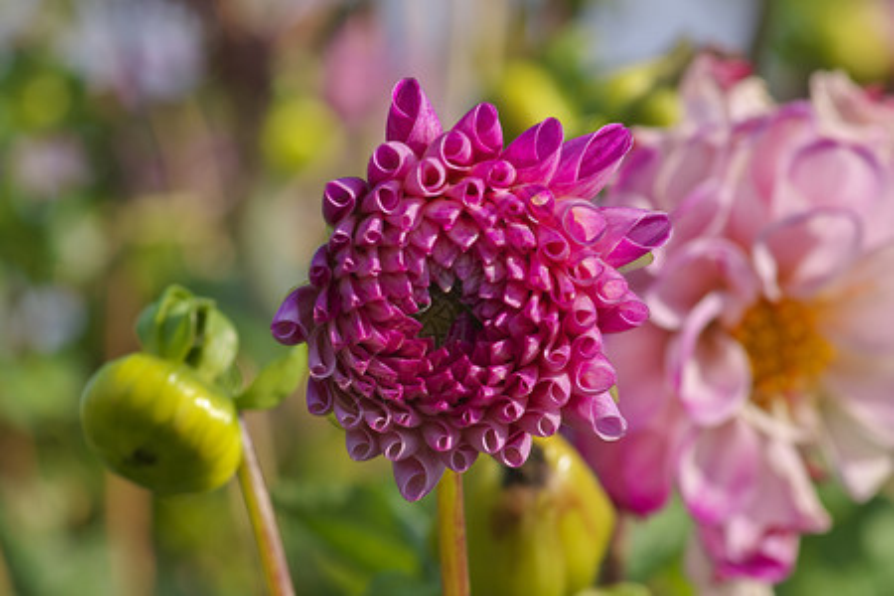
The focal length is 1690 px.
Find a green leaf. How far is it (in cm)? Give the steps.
Position in the image: (189, 332)
Edges: (148, 306), (235, 358)
Apparent size = √((235 − 148)² + (358 − 306)²) = 101 px
Actual size ≈ 1.6 cm
Distance = focal length × actual size ÷ apparent size = 1690 × 1.6 ÷ 101 = 26.8 cm
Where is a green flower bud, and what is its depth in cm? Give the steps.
Position in the image: (161, 426)
Edges: (88, 384), (237, 465)
Apparent size = √((237 − 88)² + (465 − 384)²) = 170 px
Actual size ≈ 2.6 cm
Distance = focal length × actual size ÷ apparent size = 1690 × 2.6 ÷ 170 = 25.8 cm
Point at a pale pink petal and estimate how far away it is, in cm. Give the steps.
Position in the image: (710, 366)
Edges: (700, 302), (718, 422)
Apparent size = √((718 − 700)² + (422 − 302)²) = 121 px
Actual size ≈ 2.4 cm
Distance = focal length × actual size ÷ apparent size = 1690 × 2.4 ÷ 121 = 33.5 cm
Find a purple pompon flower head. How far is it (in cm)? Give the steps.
Position in the image: (467, 291)
Edges: (364, 457), (602, 128)
Apparent size = √((602 − 364)² + (457 − 128)²) = 406 px
Actual size ≈ 5.4 cm
Distance = focal length × actual size ÷ apparent size = 1690 × 5.4 ÷ 406 = 22.5 cm
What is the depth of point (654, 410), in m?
0.331
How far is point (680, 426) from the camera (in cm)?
33.4
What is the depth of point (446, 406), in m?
0.225
